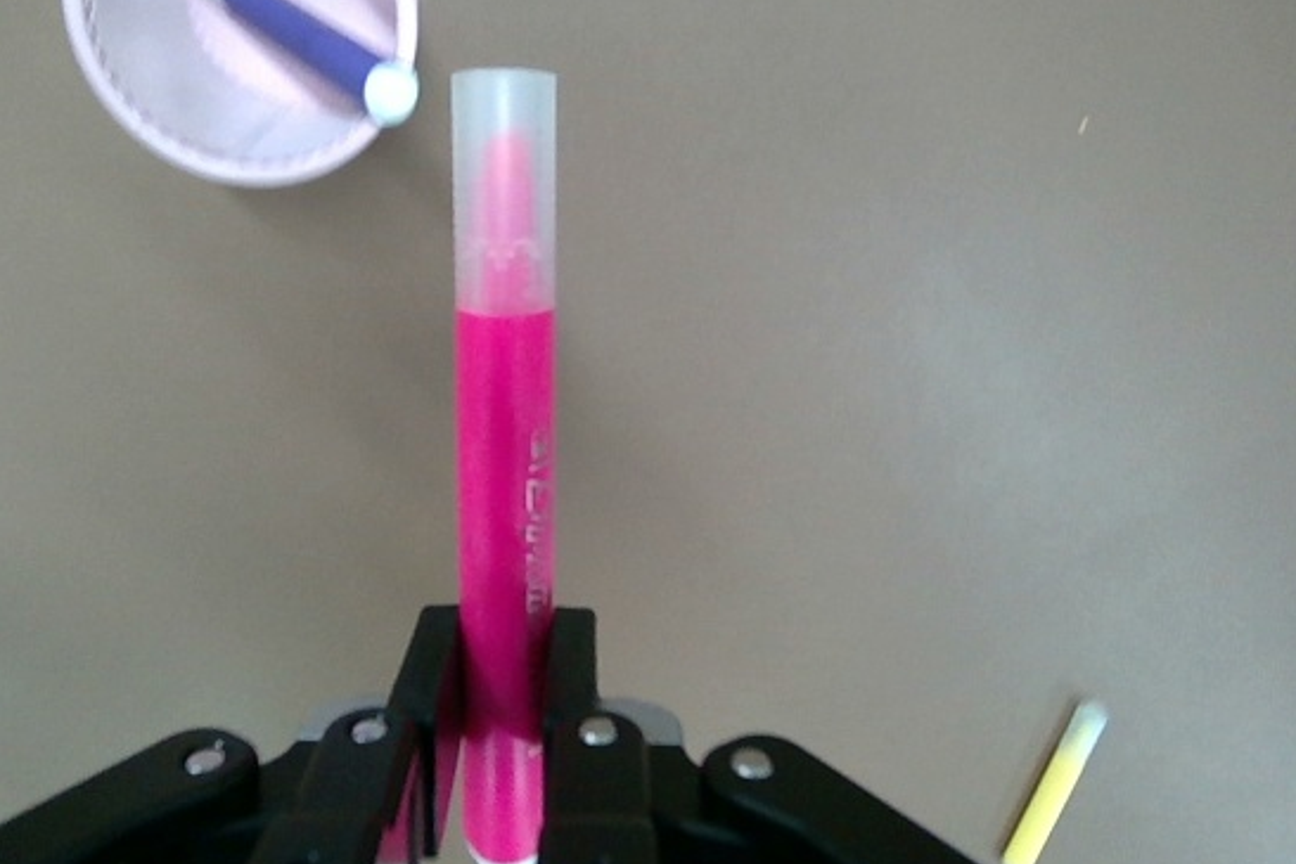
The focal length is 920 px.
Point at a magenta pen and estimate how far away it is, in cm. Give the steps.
Location: (501, 474)
Edge pixels: (458, 474), (553, 474)
Apparent span = 553 - 458 = 95 px
Real span ≈ 1.4 cm
Depth = focal length · real span / apparent span = 920 · 1.4 / 95 = 13.6 cm
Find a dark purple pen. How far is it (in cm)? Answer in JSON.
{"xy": [302, 27], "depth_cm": 26.8}
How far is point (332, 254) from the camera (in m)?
0.368
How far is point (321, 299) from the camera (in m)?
0.375
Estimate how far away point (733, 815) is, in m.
0.104
